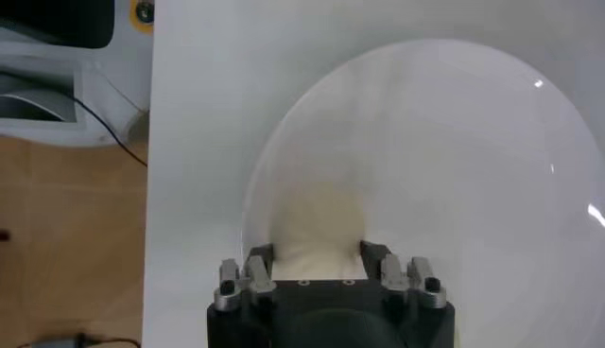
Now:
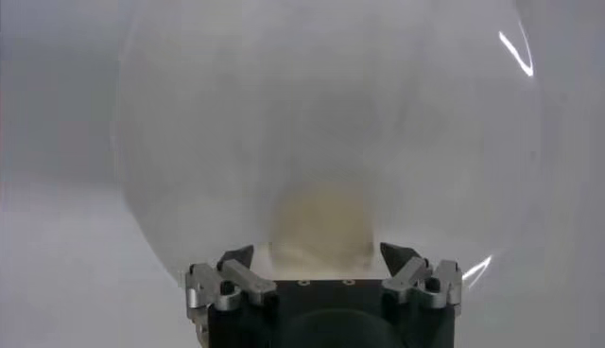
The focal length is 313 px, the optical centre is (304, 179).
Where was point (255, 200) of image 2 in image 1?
hidden
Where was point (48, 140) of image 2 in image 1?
[184, 256]
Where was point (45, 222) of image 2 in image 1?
[181, 323]
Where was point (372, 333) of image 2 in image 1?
on the gripper
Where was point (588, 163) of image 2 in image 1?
out of view
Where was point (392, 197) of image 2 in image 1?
[472, 287]
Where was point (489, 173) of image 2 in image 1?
[565, 261]
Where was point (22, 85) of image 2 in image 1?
[166, 214]
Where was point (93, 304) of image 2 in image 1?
out of view
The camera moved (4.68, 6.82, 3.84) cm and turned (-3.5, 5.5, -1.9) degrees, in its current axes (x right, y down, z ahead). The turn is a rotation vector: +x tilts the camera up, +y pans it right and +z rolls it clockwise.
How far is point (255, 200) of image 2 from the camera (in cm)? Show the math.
Match in image 1: hidden, so can't triangulate
Depth by eye ≈ 22.9 cm
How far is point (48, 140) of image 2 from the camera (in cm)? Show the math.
Match in image 1: (184, 256)
Lens distortion: small
Without the rotation = (184, 256) rotated by (3.5, -5.5, 1.9) degrees = (148, 234)
Parallax in x = 148 − 48 = 100 px
Pixels from centre = 148 − 304 = -156 px
Depth = (focal length × move right − pixels from centre × move ahead) / parallax = (313 × 4.68 − (-156) × 3.84) / 100 = (1464.84 − (-599.04)) / 100 = 2063.88 / 100 = 20.6 cm
